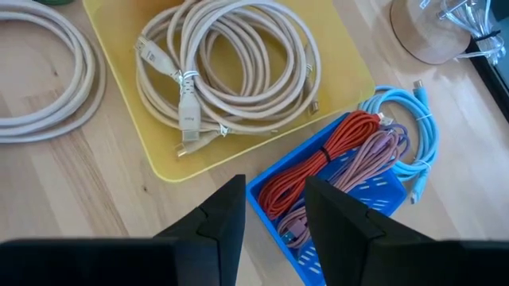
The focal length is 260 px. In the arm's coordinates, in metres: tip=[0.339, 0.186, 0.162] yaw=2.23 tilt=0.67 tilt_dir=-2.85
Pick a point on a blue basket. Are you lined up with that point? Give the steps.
Blue basket: at (374, 198)
Going straight down, the gripper lands at: (217, 201)
Error right in the image ≈ 0.180 m
Error up in the image ≈ 0.005 m
Image right, in the arm's axes = (cos(yaw), sin(yaw)) = (cos(2.23), sin(2.23)) = (-0.612, 0.790)
Image up, in the arm's axes = (-sin(yaw), cos(yaw)) = (-0.790, -0.612)
Move = error right × image right + error up × image up = 0.180 × (-0.612, 0.790) + 0.005 × (-0.790, -0.612) = (-0.114, 0.139) m
Goal = tip + move = (0.339, 0.186) + (-0.114, 0.139) = (0.225, 0.325) m
Length of the move = √((-0.114)² + 0.139²) = 0.180 m
Lined up (within 0.02 m)? 0.180 ≥ 0.02, so no
